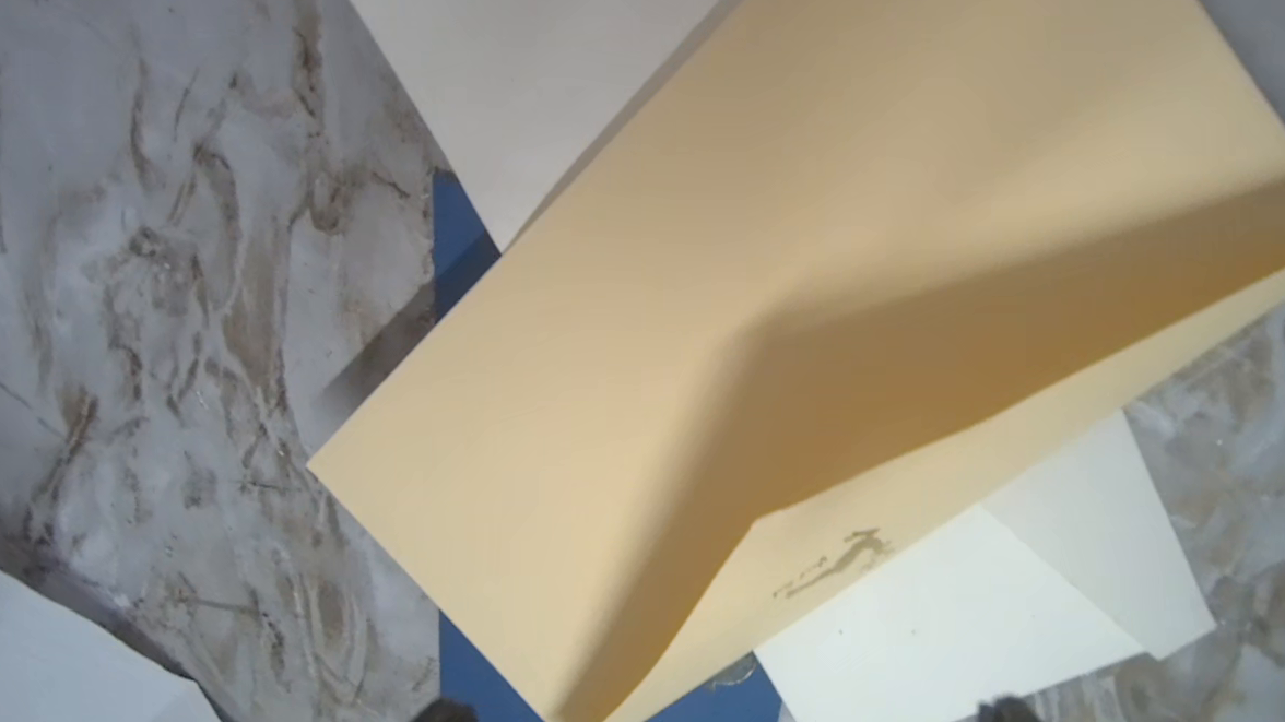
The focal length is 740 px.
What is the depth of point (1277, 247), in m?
0.138
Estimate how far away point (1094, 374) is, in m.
0.149
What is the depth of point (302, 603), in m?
0.246
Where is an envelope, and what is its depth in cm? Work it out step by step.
Position in the image: (961, 192)
Endpoints: (652, 87), (955, 516)
Size in the image = √((955 - 652)² + (516 - 87)²) = 525 px
Real size ≈ 10.9 cm
Distance = focal length × real size / size in the image = 740 × 10.9 / 525 = 15.4 cm
